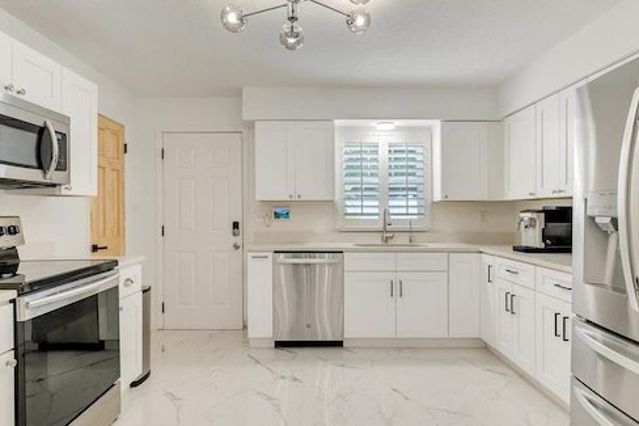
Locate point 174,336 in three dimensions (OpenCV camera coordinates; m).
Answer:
(-1.41, 1.20, 3.96)

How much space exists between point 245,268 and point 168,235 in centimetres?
87

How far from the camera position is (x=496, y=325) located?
3.29 m

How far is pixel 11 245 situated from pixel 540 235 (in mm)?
3526

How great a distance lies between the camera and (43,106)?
2202 mm

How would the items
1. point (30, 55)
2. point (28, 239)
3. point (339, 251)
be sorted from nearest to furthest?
point (30, 55) → point (28, 239) → point (339, 251)

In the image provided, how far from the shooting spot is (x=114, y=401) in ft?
7.49

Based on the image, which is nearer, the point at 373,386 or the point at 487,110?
the point at 373,386

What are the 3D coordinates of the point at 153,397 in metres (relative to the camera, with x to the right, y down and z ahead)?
(-1.07, 1.18, 2.62)

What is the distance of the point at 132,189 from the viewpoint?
3.97 metres

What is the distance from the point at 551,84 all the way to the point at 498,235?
1.68 m

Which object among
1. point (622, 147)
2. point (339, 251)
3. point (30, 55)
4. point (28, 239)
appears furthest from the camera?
point (339, 251)

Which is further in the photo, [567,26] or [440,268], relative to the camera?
[440,268]

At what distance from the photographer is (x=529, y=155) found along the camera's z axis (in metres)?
3.41

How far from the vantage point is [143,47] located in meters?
2.88

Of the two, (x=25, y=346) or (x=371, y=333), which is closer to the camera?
(x=25, y=346)

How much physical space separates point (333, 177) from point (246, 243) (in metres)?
1.14

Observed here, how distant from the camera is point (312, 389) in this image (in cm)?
276

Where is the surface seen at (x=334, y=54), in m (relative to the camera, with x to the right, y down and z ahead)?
(0.11, -1.18, 3.00)

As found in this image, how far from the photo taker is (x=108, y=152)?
358 cm

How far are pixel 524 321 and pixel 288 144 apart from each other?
8.02 ft

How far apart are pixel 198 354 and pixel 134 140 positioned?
7.19ft

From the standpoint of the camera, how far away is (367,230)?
4.19 meters
